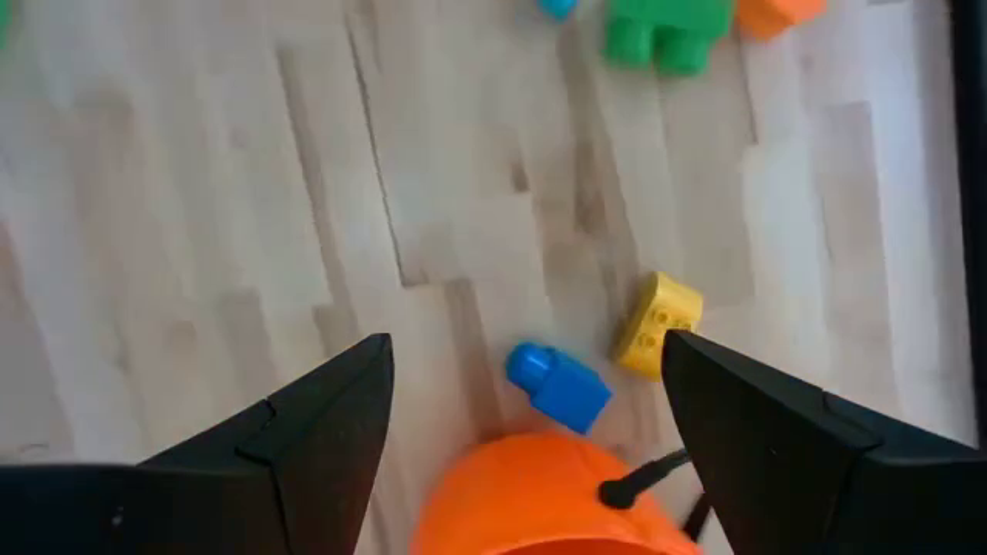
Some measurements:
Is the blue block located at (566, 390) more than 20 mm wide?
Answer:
yes
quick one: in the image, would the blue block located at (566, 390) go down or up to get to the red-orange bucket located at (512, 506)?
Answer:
down
